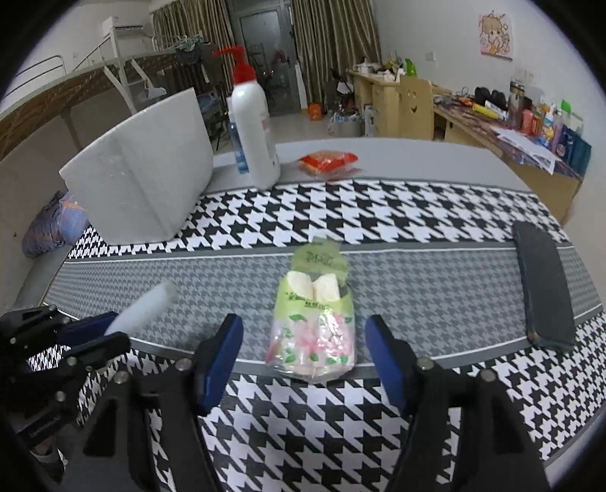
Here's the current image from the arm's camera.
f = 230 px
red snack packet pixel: (x=327, y=161)
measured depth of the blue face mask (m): Not in view
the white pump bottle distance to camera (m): 0.224
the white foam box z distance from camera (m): 0.196
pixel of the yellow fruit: Not in the image
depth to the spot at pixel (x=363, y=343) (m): 0.152
